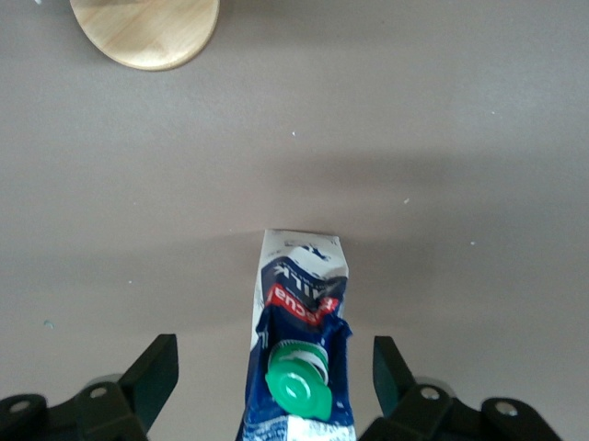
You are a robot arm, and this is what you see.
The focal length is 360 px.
The spot at <225, 211> — depth? Round it. Don't use digits. Answer: thirty-six centimetres
Estimate how far the spot at <293, 130> lies from the spot at <353, 264> in the physical scene. Round it. Don't use digits. Answer: fifteen centimetres
Is the gap between the camera and the spot at <330, 181> smaller than 14 centimetres? Write 1 for yes and 0 for no. Answer: 0
Estimate the camera's range to the spot at <349, 62>. Round it. Don't use digits. Answer: thirty-two centimetres
What's the camera's distance to the spot at <293, 130>? Round it. Don't use digits. Answer: thirty-four centimetres
Report the depth value at the spot at <548, 76>. Round it. Don't use digits. Answer: thirty-three centimetres
